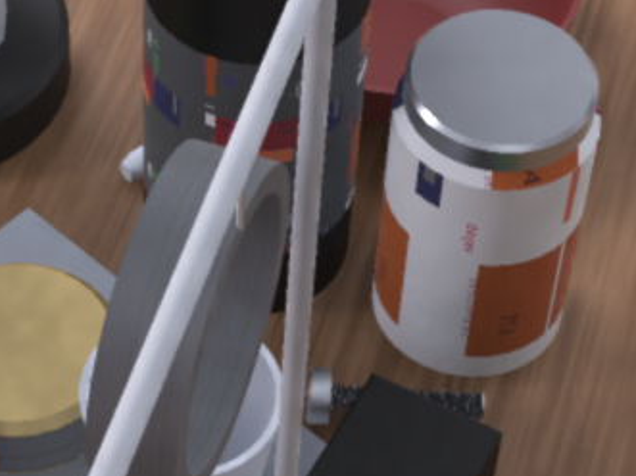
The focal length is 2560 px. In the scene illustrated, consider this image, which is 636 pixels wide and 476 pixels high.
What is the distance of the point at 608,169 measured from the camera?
3.701 feet

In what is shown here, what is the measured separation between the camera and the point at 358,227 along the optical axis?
1.10 metres

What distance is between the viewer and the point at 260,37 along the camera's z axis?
93.5 cm

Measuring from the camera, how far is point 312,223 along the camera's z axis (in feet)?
2.37

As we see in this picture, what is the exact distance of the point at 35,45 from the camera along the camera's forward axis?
3.642 ft

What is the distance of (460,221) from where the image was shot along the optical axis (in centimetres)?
97.2

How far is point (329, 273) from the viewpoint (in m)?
1.07

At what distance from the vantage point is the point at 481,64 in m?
0.97

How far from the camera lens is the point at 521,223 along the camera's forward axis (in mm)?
972
